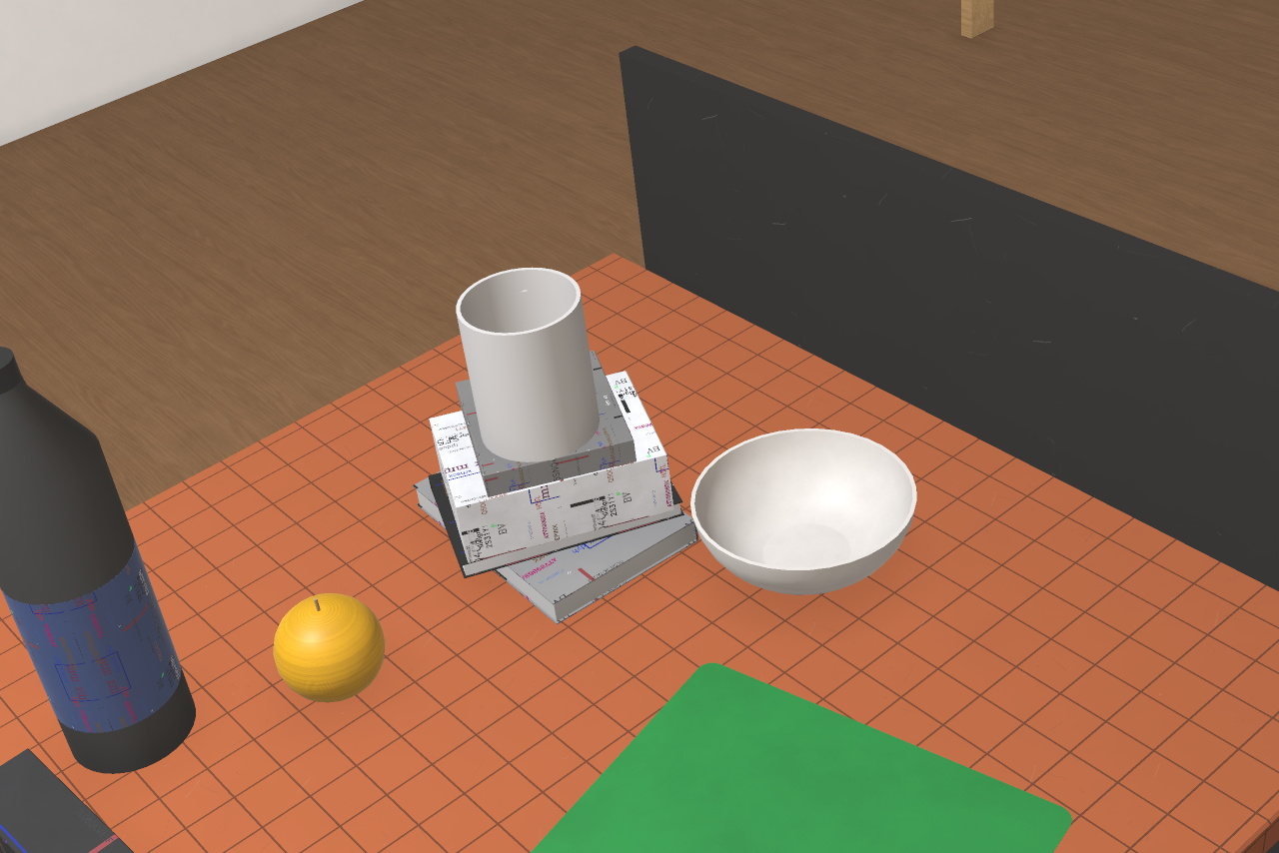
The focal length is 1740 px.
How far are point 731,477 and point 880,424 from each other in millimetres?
164

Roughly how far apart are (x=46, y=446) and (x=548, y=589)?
37.3 centimetres

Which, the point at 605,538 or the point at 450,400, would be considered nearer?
the point at 605,538

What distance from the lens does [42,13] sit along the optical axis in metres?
3.984

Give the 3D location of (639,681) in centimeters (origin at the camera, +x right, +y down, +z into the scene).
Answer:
(0.0, 17.6, 119.9)

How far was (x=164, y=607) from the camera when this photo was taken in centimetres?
131.8

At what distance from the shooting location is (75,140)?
402.4cm

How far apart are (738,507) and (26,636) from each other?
1.680 ft

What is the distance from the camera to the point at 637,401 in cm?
131.8

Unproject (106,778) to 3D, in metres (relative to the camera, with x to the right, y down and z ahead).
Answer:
(-0.362, 0.239, 1.180)

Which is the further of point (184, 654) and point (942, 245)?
point (942, 245)

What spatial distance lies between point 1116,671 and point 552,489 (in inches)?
16.12

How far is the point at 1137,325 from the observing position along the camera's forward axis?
4.105 ft

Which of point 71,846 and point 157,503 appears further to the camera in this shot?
point 157,503

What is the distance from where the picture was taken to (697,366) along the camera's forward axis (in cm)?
150.2

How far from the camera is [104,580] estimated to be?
110.0 centimetres

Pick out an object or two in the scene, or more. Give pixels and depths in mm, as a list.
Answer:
- mug (529, 368): 1187 mm

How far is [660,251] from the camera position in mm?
1691
